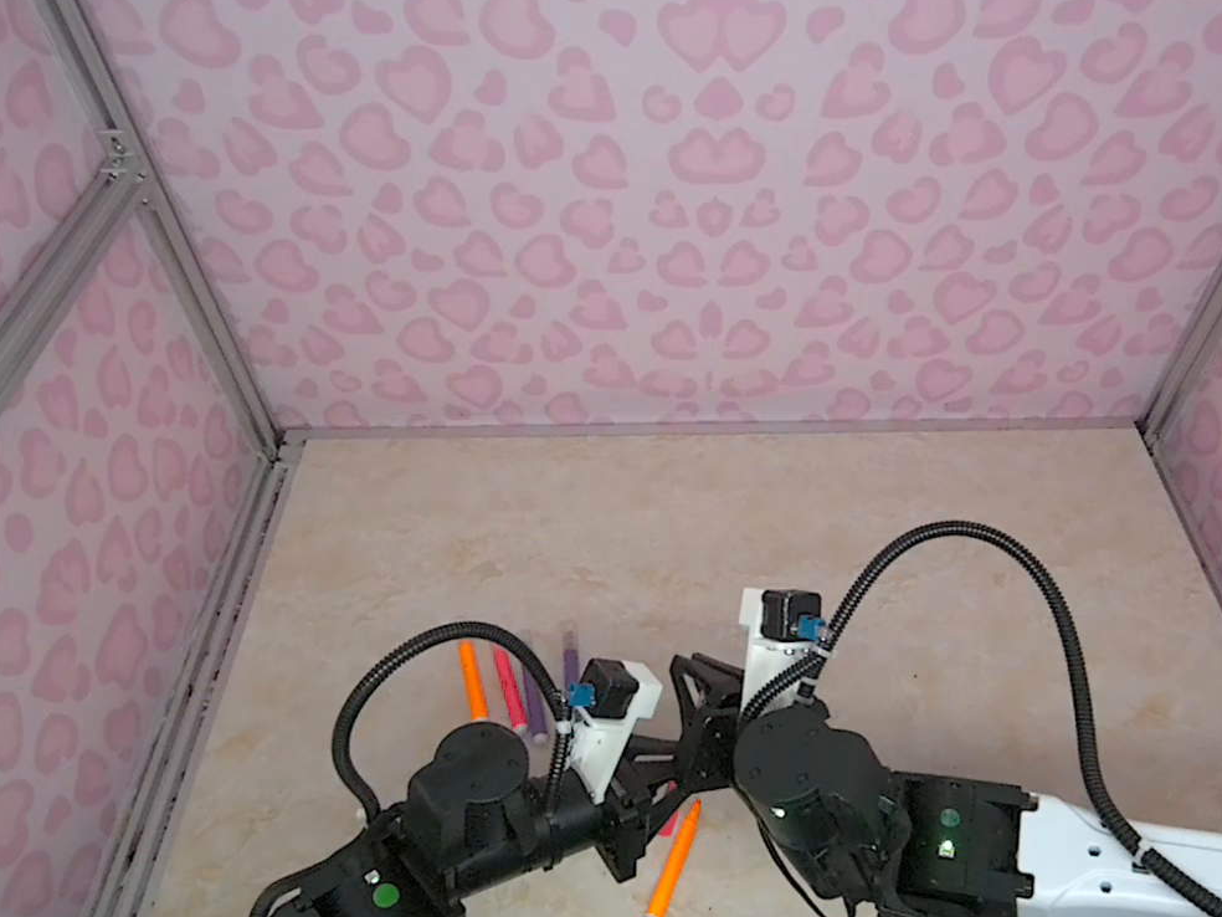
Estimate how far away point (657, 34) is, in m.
0.893
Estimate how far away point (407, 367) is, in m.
1.188
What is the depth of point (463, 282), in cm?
109.7
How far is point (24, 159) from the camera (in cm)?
81.4
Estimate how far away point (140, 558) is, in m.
1.001
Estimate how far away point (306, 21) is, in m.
0.873
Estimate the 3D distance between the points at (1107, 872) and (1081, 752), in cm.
6.8
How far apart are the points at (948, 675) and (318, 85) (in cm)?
88.5
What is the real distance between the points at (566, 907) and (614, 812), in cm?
29.3
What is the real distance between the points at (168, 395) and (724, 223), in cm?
65.9
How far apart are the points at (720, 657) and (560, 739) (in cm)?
44.3
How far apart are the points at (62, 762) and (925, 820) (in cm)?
79.9
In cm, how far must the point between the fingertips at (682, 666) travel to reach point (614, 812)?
12.7
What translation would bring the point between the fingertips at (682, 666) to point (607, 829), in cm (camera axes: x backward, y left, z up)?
6.6, 5.2, -9.9
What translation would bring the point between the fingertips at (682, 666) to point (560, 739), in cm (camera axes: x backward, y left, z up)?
10.4, 8.0, -2.9
